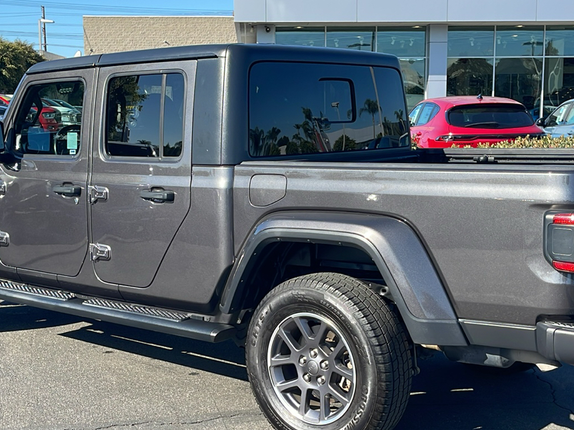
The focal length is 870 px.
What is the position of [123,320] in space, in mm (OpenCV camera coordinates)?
(-922, 595, 4872)

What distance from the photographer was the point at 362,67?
210 inches

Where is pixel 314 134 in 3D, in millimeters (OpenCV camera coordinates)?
(155, -458, 4935)

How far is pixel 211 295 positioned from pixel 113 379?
1209 millimetres

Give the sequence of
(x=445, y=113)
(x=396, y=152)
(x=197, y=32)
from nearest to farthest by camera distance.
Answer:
(x=396, y=152), (x=445, y=113), (x=197, y=32)

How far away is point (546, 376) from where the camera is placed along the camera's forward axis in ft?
17.7

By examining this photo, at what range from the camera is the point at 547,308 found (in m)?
3.54

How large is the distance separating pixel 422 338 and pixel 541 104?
25083 millimetres

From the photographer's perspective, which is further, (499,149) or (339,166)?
(499,149)

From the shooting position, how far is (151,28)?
45153 mm

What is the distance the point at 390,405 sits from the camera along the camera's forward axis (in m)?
3.89

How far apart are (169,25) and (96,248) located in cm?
4118

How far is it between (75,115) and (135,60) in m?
0.61

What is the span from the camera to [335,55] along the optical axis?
514cm

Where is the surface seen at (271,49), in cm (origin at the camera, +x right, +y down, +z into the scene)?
(-8, -91, 478)

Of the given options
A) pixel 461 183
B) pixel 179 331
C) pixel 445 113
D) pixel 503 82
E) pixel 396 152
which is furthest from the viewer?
pixel 503 82

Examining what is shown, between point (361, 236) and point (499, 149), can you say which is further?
point (499, 149)

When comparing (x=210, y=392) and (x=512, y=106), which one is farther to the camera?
(x=512, y=106)

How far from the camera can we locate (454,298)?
12.4 feet

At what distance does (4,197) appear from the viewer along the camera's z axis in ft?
18.5

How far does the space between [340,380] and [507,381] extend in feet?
5.09

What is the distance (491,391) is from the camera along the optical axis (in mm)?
5123

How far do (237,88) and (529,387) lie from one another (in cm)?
251
